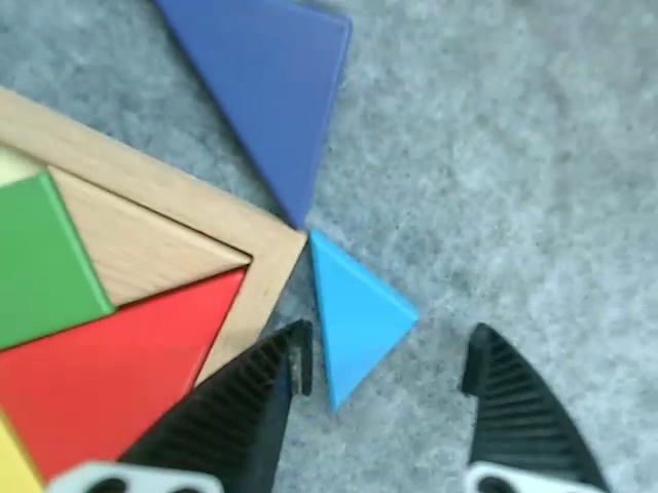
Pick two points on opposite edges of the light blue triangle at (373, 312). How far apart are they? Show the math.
Physical size ≈ 2.3 cm
Edge pixels: (321, 319), (413, 307)
Size in the image = sqrt((413 - 321)^2 + (319 - 307)^2) = 93 px
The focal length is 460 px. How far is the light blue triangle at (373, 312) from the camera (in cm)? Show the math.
Depth = focal length * physical size / size in the image = 460 * 2.3 / 93 = 11.4 cm
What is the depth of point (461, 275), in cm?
12.2
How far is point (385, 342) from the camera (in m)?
0.116
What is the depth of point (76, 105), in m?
0.108
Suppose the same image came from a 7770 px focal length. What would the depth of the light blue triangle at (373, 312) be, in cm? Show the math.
Depth = focal length * physical size / size in the image = 7770 * 2.3 / 93 = 192.2 cm
